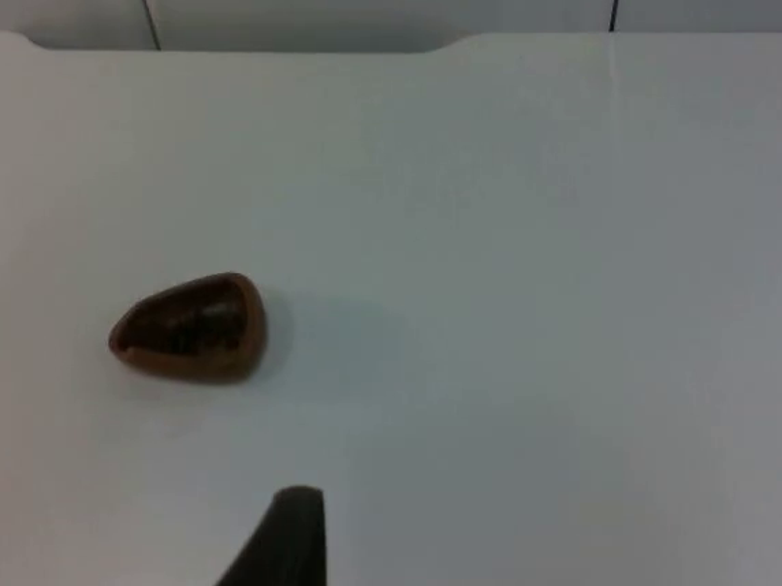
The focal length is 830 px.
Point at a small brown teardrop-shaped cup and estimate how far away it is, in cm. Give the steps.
Location: (198, 329)
Edges: (114, 327), (264, 327)
Size in pixels = 264 − 114 = 150 px
Actual size ≈ 9.2 cm
Distance = focal length × actual size / size in pixels = 830 × 9.2 / 150 = 50.9 cm
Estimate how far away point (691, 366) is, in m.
0.481
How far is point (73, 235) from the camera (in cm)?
59.3
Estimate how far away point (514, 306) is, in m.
0.519
